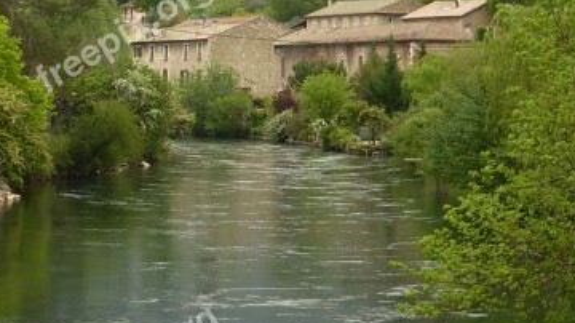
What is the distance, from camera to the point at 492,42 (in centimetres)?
3763

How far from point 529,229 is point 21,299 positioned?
12.2 meters

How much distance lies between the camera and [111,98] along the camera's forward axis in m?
59.7

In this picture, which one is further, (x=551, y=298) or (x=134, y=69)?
(x=134, y=69)

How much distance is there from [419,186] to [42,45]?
1578 centimetres

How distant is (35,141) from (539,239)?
107ft

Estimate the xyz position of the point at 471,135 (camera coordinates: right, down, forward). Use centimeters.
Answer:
(518, -76, 3835)

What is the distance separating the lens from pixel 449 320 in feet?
77.9

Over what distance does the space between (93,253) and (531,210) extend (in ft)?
56.0

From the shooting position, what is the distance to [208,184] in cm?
5121

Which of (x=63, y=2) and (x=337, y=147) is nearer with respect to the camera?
(x=63, y=2)

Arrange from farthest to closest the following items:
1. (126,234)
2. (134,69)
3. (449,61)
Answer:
(134,69) > (449,61) > (126,234)

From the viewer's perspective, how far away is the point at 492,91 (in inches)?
1360

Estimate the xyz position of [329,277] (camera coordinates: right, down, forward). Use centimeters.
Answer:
(86, 238, 2790)

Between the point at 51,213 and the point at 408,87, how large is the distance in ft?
116

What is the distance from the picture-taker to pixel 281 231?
119 ft

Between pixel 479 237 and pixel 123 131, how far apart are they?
132 ft

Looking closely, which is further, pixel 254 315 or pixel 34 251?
pixel 34 251

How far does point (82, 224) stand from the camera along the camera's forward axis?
1445 inches

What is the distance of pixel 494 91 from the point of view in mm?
34337

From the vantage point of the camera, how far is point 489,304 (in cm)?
1674

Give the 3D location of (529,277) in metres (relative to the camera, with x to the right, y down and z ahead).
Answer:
(2.64, 1.26, 15.06)

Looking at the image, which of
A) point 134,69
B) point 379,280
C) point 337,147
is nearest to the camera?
point 379,280
